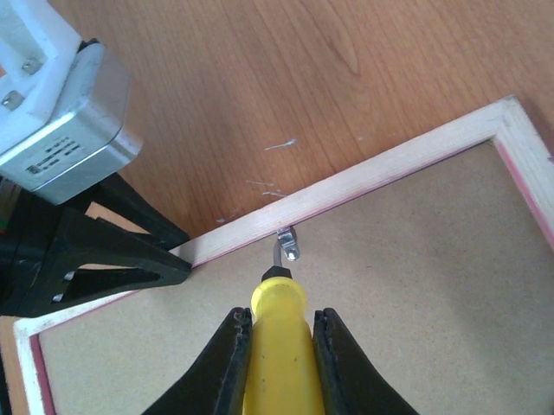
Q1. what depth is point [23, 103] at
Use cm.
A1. 9.5 cm.

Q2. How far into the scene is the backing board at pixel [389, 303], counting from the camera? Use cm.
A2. 17.4 cm.

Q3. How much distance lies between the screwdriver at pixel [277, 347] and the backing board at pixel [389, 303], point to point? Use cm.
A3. 11.9 cm.

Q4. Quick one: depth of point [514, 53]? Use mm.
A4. 168 mm.

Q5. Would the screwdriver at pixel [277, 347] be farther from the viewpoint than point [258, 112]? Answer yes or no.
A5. No.

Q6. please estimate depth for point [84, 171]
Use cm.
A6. 10.9 cm.

